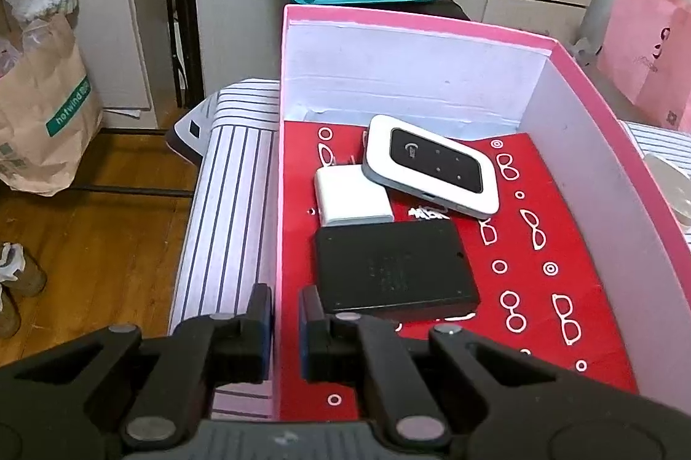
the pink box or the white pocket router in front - the pink box
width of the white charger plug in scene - 0.045 metres
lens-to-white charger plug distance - 0.282 metres
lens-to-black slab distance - 0.252 metres
